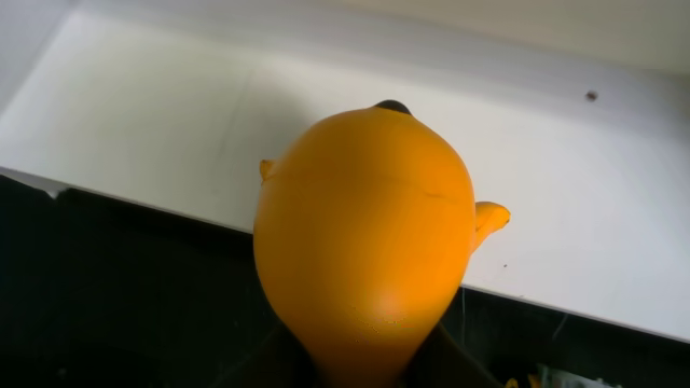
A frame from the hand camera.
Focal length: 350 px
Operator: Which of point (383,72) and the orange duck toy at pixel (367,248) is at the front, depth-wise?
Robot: the orange duck toy at pixel (367,248)
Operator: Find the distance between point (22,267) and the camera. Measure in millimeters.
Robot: approximately 295 mm
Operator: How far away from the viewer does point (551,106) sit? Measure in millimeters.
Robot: approximately 255 mm
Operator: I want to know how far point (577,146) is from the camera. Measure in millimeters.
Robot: approximately 244 mm
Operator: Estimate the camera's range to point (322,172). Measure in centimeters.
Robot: approximately 7.2 cm
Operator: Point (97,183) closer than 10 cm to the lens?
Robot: no
